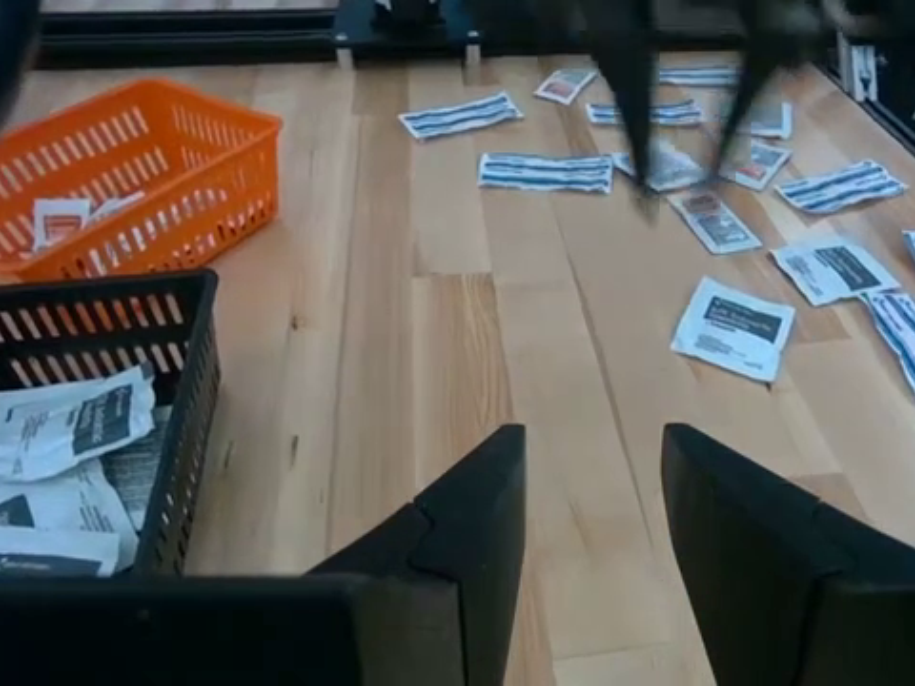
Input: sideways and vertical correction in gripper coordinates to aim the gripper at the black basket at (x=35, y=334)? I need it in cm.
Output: The in-plane displacement from the gripper axis to the black basket at (x=35, y=334) amounts to 22.1 centimetres to the left and 2.6 centimetres down.
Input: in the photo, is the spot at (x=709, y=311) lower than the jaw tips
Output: No.
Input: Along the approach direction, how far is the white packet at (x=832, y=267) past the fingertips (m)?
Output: Depth-wise, along the approach, the white packet at (x=832, y=267) lies in front of the fingers by 0.254 metres.
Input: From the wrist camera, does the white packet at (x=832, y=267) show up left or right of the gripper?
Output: In this image, the white packet at (x=832, y=267) sits on the gripper's right.
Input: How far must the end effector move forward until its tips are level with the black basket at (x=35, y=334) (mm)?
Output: Along the gripper's pointing direction, the black basket at (x=35, y=334) lies ahead of the fingertips by 143 millimetres.
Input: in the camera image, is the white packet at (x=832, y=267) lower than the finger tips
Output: No.
